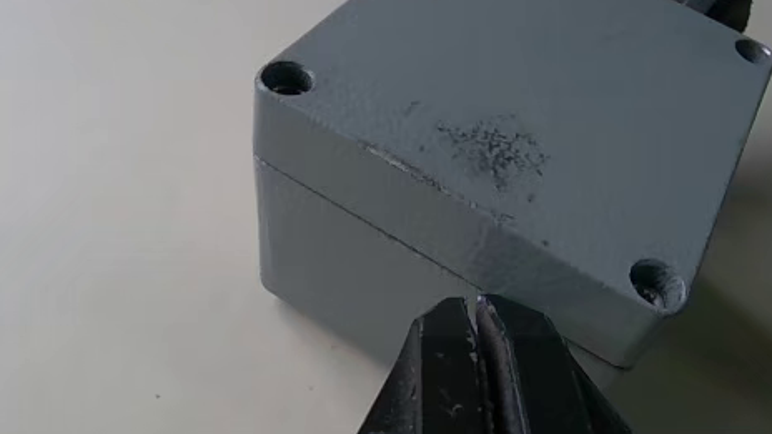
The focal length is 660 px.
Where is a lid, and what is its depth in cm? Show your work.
Position in the image: (544, 83)
Endpoints: (340, 8), (713, 219)
Apparent span = √((713 - 340)² + (219 - 8)²) = 429 px
Real span ≈ 6.9 cm
Depth = focal length × real span / apparent span = 660 × 6.9 / 429 = 10.6 cm
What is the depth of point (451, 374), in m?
0.080
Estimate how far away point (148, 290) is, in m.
0.143
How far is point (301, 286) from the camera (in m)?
0.128
